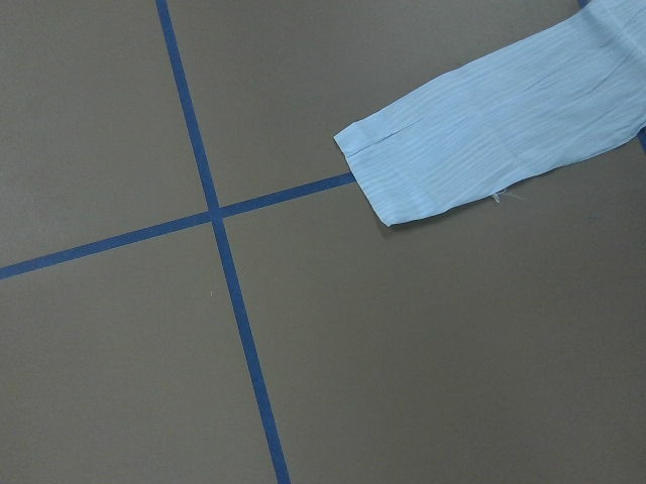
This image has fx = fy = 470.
depth of the point at (x=268, y=283)	41 cm
straight-line distance the point at (x=253, y=303) to the point at (x=268, y=283)	2 cm
the point at (x=480, y=134) camera distance	43 cm
viewer distance to the point at (x=365, y=166)	43 cm
